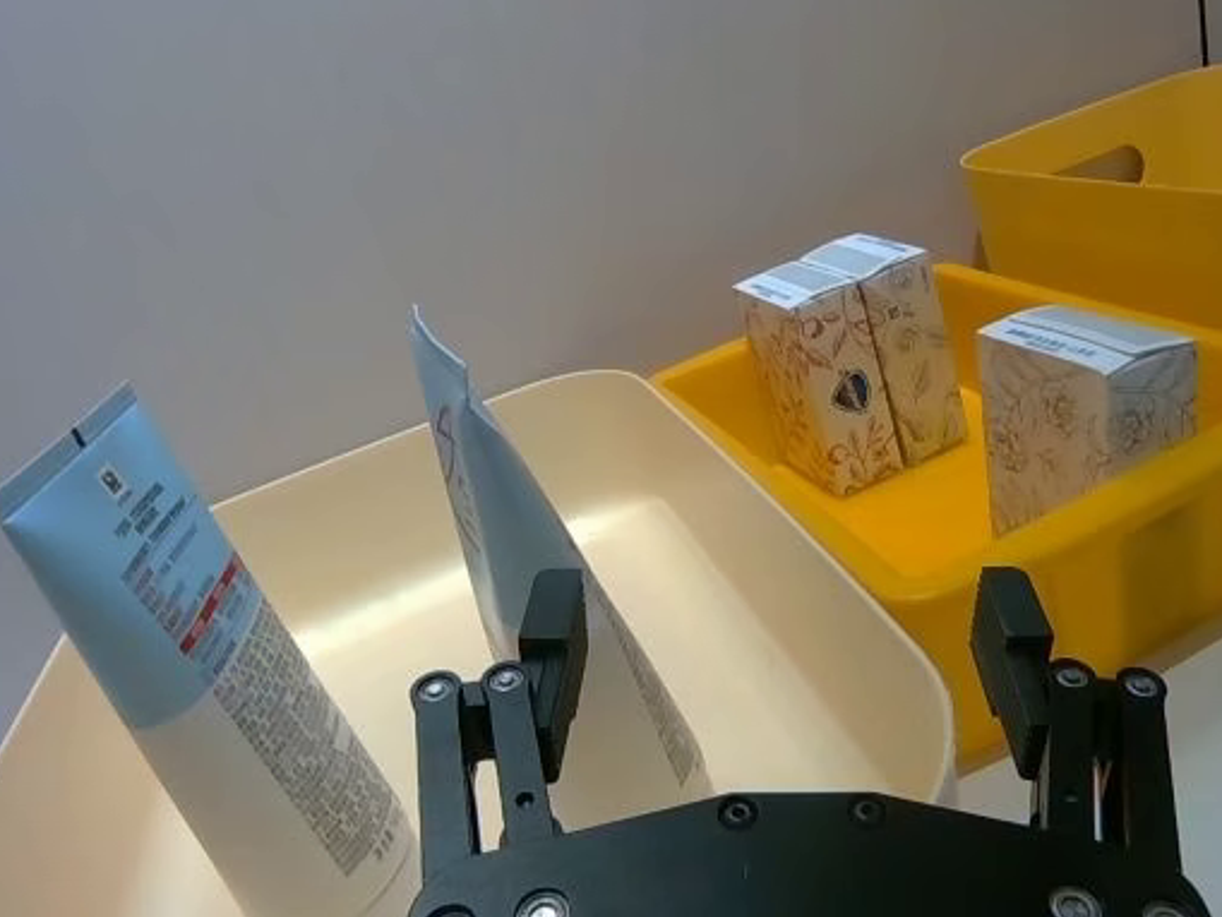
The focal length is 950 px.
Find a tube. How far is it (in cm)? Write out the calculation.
Location: (262, 766)
Edge pixels: (144, 752), (299, 652)
Size in pixels = √((299 - 144)² + (752 - 652)²) = 184 px
True size ≈ 4.7 cm
Distance = focal length · true size / size in pixels = 950 · 4.7 / 184 = 24.3 cm
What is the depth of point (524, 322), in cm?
46.4
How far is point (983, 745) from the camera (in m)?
0.291
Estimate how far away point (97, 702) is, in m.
0.343
